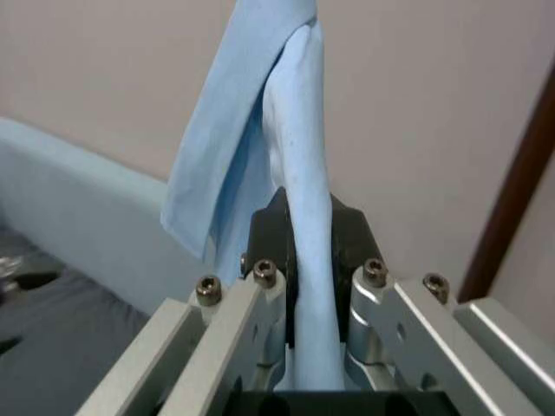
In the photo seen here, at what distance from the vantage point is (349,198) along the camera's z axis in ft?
2.210

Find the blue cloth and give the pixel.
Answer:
(303, 209)

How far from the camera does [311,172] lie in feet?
0.394

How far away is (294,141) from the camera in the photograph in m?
0.123

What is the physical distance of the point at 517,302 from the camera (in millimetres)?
564

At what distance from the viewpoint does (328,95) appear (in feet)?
2.052
